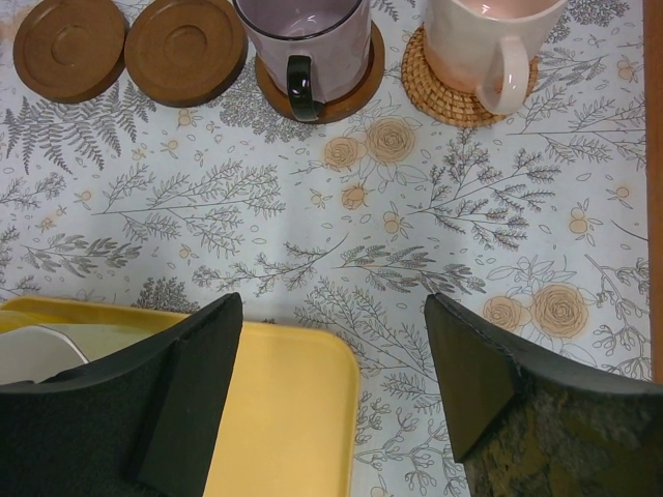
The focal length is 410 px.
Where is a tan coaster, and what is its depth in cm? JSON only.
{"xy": [435, 93], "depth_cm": 32.3}
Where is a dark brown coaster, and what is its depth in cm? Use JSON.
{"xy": [357, 88], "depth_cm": 32.4}
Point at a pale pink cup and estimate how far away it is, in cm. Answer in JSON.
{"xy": [482, 41], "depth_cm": 25.1}
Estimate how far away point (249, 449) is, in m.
0.299
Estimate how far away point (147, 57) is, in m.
0.353
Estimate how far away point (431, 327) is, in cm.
14.4
